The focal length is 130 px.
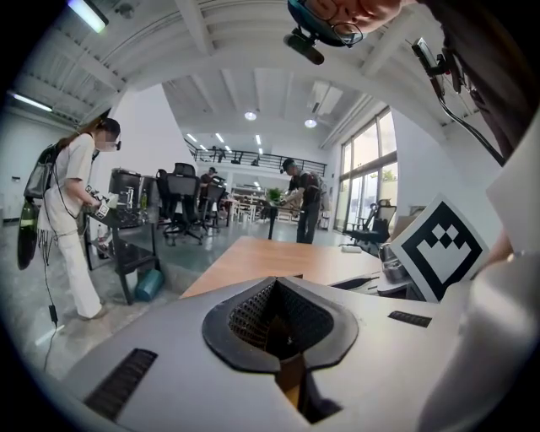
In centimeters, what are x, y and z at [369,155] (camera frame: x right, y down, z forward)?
(332.5, -205.6, 353.0)

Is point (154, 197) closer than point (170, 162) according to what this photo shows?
Yes

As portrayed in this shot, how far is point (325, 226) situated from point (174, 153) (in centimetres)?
629.6

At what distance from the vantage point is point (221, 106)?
16.003 feet

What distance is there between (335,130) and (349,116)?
0.942m

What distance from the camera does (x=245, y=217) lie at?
15.315 feet

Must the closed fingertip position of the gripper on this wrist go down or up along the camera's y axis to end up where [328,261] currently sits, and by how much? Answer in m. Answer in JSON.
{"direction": "down", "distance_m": 0.207}

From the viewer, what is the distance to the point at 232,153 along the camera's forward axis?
19.880 ft

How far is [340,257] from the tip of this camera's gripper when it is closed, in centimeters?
79.8

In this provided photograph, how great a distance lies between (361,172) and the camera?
3.906 meters

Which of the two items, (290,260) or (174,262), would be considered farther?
(174,262)

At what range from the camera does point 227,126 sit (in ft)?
17.963

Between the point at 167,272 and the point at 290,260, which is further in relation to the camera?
the point at 167,272

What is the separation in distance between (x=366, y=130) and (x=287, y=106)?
11.095 feet

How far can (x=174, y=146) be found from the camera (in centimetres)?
289.8

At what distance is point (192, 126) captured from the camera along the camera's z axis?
209.40 inches

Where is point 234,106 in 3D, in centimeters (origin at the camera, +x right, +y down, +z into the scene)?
(-174.8, -511.6, 480.2)

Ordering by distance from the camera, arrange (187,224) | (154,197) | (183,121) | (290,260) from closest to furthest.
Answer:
1. (290,260)
2. (187,224)
3. (154,197)
4. (183,121)

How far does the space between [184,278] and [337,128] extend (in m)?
6.391

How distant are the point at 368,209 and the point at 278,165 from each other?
4.187m

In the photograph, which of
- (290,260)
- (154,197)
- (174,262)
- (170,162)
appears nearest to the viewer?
(290,260)

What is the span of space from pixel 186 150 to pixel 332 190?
19.930 feet

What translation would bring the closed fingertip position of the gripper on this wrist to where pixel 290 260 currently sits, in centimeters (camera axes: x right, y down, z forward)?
(8.8, 18.0, 52.7)

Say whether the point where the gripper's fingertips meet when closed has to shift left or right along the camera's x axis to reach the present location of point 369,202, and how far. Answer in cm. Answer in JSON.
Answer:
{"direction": "right", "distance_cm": 313.9}

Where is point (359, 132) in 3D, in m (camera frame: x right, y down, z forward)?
(3.452, -3.262, 3.929)

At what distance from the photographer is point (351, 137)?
178.31 inches

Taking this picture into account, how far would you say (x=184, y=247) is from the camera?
152.2 centimetres
